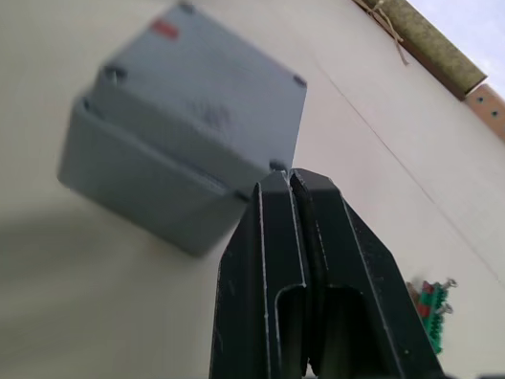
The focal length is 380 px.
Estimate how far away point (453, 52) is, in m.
0.554
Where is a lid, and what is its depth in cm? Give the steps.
Pixel: (219, 77)
Endpoints: (126, 47), (292, 156)
Size in pixels = sqrt((292 - 126)^2 + (156 - 47)^2) = 199 px
Physical size ≈ 6.5 cm
Depth = focal length * physical size / size in pixels = 380 * 6.5 / 199 = 12.4 cm
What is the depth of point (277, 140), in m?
0.130
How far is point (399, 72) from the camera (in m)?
0.464
